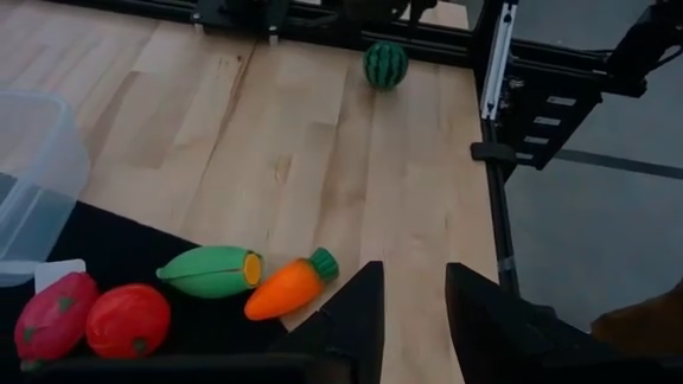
<question>To back away from the lime-green toy fruit at (215, 272), should the gripper move toward the left or right side of the image?</question>
<answer>right</answer>
<question>Someone sees this photo directly on a screen. Which half, right or left, should they look at to find the lime-green toy fruit at (215, 272)?</question>
<answer>left</answer>
